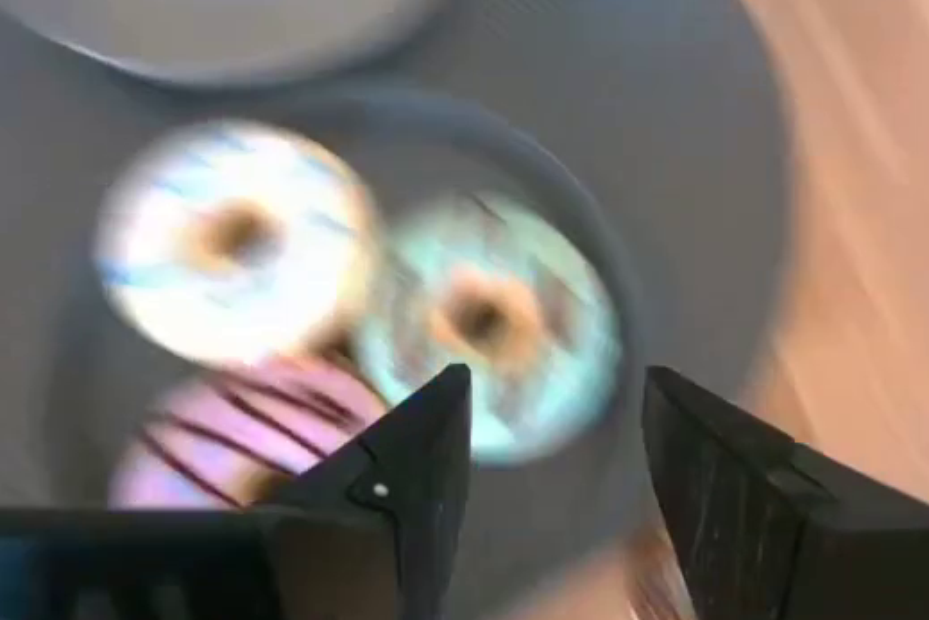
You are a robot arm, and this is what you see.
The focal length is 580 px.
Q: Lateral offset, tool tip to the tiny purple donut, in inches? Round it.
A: Left 3 inches.
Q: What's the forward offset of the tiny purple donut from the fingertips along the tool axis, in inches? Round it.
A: 2 inches.
